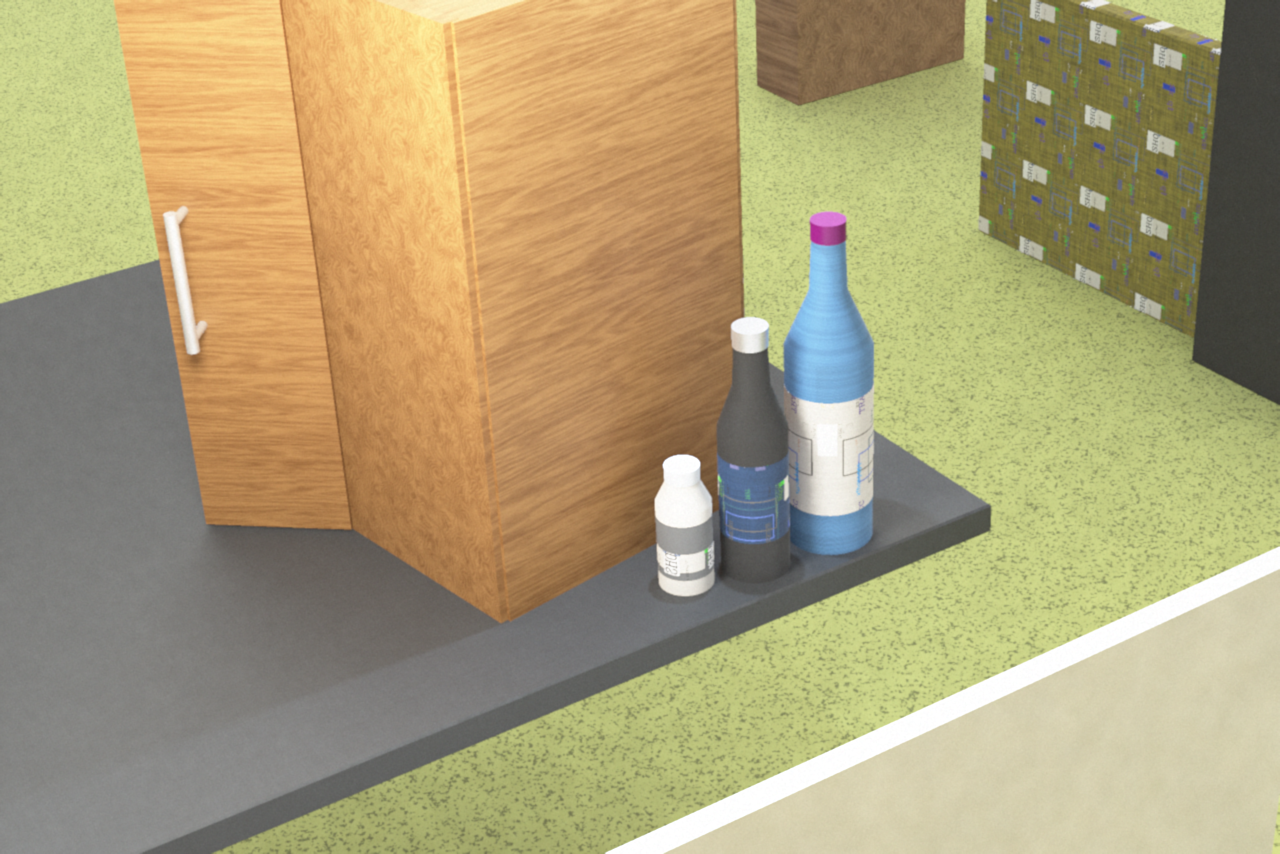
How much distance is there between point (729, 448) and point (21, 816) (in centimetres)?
62.4

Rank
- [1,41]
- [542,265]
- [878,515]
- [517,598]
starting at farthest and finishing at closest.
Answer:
[1,41], [878,515], [517,598], [542,265]

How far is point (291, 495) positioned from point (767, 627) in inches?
45.05

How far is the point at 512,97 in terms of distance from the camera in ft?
5.150

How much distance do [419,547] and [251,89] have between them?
41.5 centimetres

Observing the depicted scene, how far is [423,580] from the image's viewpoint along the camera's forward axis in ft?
5.990

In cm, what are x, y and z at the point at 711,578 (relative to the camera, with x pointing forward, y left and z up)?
(179.2, -6.1, -12.9)

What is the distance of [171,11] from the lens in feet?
5.489

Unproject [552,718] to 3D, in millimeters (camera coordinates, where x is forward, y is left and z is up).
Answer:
(2747, 114, -380)

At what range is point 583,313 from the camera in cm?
169.9

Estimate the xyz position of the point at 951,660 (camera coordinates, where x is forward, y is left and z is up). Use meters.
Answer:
(2.815, -0.416, -0.312)

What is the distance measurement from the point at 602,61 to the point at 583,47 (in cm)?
2.4

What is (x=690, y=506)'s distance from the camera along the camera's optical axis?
5.730 ft

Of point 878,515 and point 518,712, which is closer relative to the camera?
point 518,712

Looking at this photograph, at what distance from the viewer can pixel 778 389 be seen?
6.870ft

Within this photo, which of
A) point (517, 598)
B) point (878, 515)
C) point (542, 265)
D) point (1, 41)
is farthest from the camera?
point (1, 41)

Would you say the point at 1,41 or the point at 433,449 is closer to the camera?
the point at 433,449

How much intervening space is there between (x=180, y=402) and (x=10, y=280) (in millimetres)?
2034

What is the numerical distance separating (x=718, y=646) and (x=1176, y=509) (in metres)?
0.749

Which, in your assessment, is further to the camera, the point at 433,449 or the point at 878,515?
the point at 878,515

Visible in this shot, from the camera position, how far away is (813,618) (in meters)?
2.915

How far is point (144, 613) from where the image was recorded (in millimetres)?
1802

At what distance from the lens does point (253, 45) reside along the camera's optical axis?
1677mm
